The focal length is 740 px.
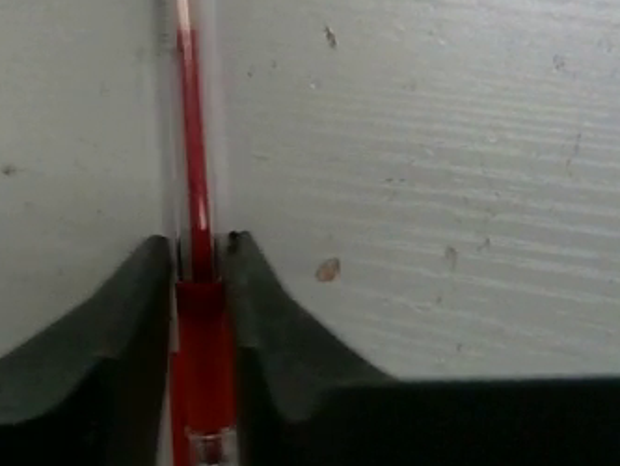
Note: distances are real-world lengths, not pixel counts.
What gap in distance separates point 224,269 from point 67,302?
0.114 ft

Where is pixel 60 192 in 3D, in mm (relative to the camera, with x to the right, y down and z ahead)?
(-52, -8, 150)

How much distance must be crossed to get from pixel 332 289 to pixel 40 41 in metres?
0.079

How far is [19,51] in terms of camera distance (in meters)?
0.146

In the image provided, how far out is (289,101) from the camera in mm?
147

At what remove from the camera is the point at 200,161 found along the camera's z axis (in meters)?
0.148

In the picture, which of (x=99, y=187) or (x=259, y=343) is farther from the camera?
(x=99, y=187)

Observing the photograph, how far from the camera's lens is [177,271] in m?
0.152

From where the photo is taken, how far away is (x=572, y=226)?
0.150 m

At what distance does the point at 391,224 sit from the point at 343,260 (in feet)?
0.039

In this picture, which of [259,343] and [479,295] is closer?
[259,343]

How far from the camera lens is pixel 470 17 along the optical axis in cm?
14.4

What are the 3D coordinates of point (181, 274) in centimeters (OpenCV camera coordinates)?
(-2.7, 0.9, 15.2)

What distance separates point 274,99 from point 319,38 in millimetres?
15

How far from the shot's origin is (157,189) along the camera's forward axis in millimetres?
150

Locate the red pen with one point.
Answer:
(181,58)

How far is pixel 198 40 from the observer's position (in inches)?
5.70

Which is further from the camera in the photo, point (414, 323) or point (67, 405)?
point (414, 323)
